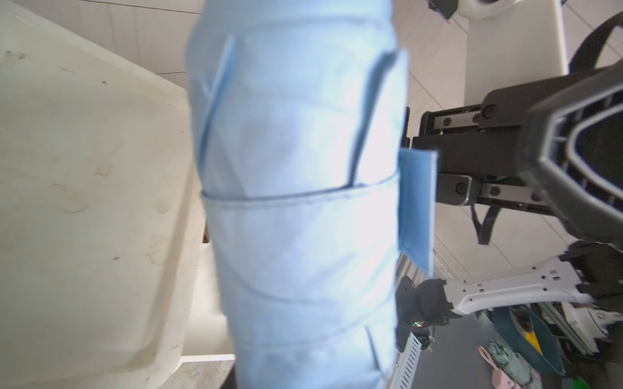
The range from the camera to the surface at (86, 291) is 149 mm.
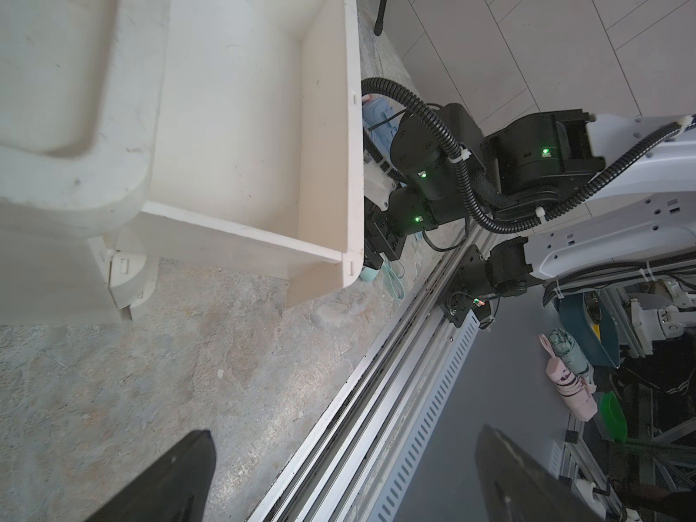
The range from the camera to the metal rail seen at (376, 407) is 425 mm.
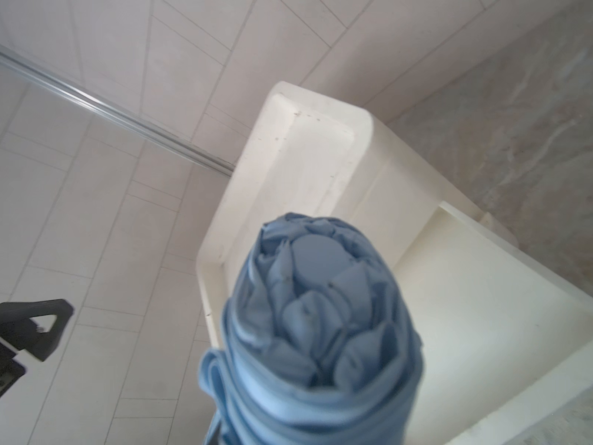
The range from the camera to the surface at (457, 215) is 217 mm.
